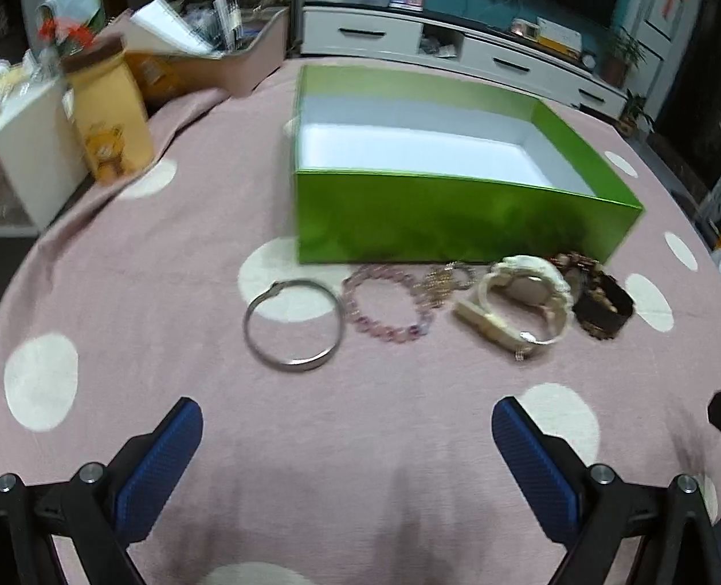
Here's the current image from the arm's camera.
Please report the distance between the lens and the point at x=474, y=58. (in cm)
~152.6 centimetres
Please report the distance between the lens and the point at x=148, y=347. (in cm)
~18.0 centimetres
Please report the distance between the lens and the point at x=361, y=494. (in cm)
~15.1 centimetres
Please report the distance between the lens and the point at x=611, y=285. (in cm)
~23.8 centimetres
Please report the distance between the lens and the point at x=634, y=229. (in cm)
~32.9 centimetres
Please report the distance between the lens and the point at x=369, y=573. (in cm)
~12.6 centimetres
